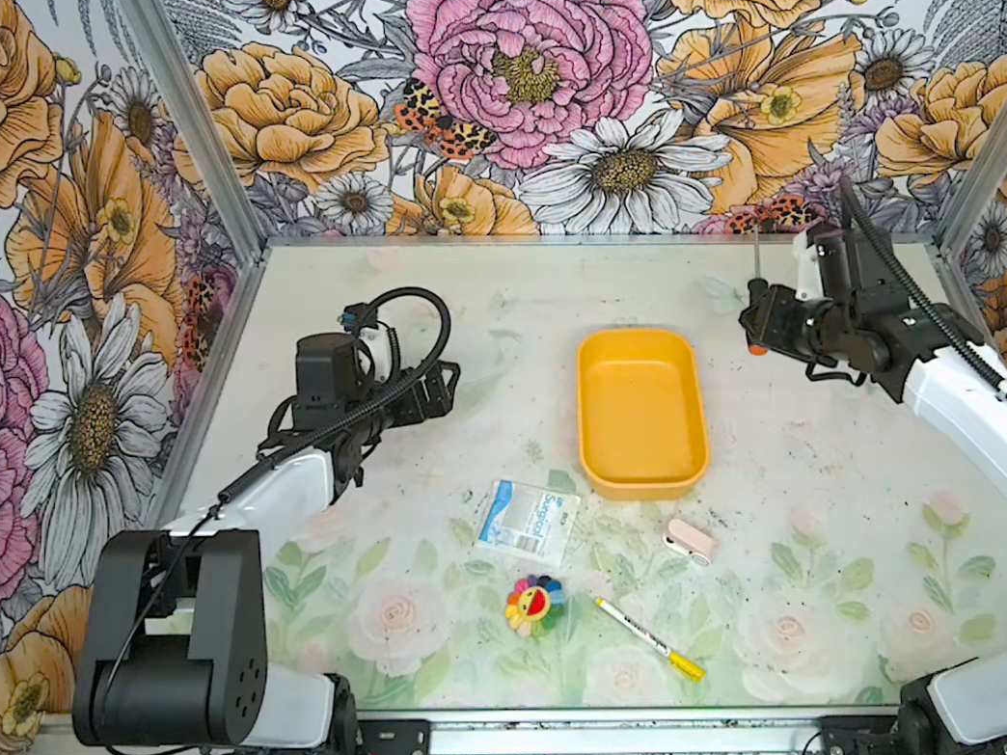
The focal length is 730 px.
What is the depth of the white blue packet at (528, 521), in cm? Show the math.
Endpoints: (517, 555), (538, 487)
Physical size ≈ 8.7 cm
Size in the image = √((538 - 517)² + (555 - 487)²) = 71 px
Distance from the camera = focal length · physical size / size in the image = 730 · 8.7 / 71 = 89.5 cm
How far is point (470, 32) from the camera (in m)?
0.992
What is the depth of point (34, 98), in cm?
77.0
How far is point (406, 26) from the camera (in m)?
0.989
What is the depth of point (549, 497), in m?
0.938
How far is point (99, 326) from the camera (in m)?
0.884
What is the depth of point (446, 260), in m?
1.225
